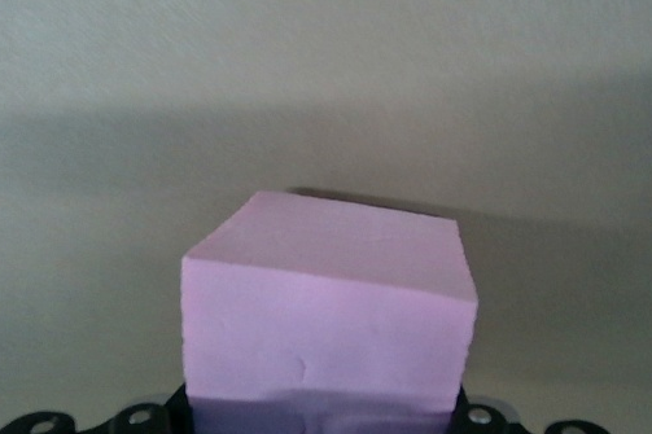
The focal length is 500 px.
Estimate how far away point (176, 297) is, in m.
0.18
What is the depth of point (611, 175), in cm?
16.0
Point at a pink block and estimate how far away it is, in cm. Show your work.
Pixel: (331, 310)
Edges: (183, 333), (464, 362)
Apparent span = sqrt((464 - 183)^2 + (362 - 333)^2) = 282 px
True span ≈ 6.2 cm
Depth = focal length * true span / apparent span = 500 * 6.2 / 282 = 11.0 cm
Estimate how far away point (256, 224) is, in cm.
13.3
